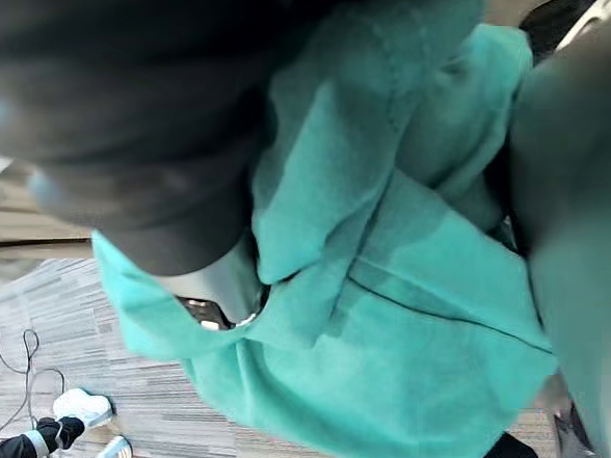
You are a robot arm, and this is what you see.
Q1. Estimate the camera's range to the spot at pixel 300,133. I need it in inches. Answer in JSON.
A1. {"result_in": 2.7}

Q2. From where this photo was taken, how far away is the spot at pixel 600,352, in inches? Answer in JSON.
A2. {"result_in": 3.8}

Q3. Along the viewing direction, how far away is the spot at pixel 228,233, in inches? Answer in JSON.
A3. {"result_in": 3.1}

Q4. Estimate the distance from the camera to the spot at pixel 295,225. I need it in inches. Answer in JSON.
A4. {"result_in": 3.1}

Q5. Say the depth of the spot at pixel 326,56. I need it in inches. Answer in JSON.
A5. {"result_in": 2.5}

